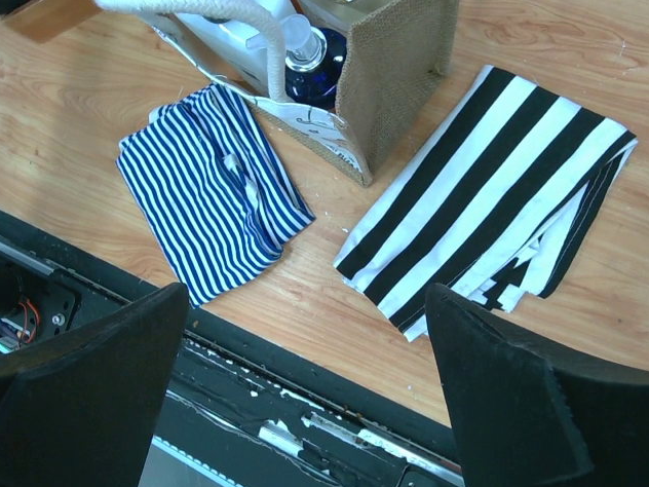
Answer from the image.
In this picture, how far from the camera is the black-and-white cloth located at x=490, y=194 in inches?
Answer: It's roughly 13.7in from the lens.
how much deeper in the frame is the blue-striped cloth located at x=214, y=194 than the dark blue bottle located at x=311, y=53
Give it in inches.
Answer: 7.0in farther.
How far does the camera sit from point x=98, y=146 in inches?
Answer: It's roughly 18.6in from the lens.
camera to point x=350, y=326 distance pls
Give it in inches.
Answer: Its depth is about 15.7in.
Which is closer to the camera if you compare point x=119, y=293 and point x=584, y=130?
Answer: Point x=584, y=130 is closer to the camera.
